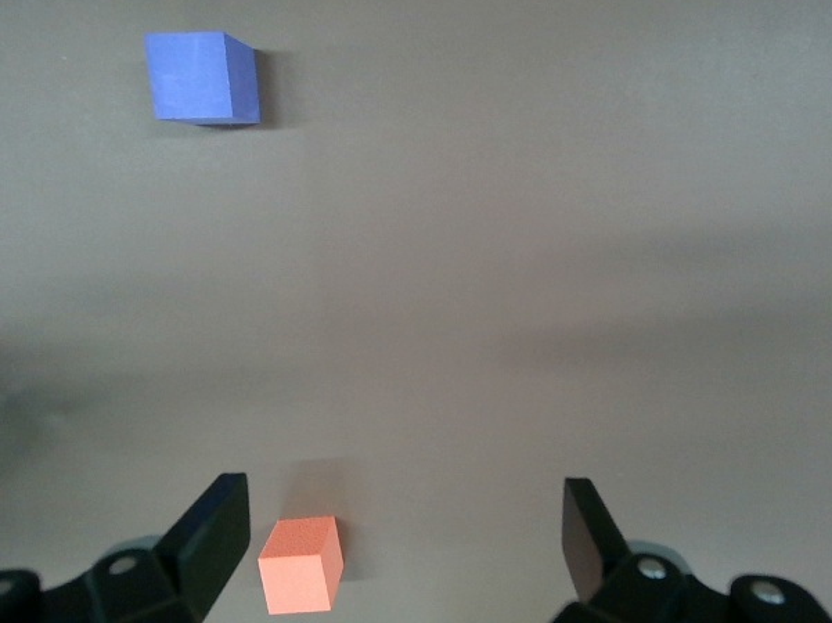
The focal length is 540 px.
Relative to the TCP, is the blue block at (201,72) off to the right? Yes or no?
no

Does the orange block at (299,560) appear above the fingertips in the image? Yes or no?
No.

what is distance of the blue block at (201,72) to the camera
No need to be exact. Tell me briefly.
Close to 39 cm.

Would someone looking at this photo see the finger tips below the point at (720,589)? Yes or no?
No.

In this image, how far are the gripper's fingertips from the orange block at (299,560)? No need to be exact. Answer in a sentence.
I estimate 40 cm.

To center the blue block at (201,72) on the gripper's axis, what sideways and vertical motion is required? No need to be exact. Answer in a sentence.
Go 17 cm left and 19 cm up.

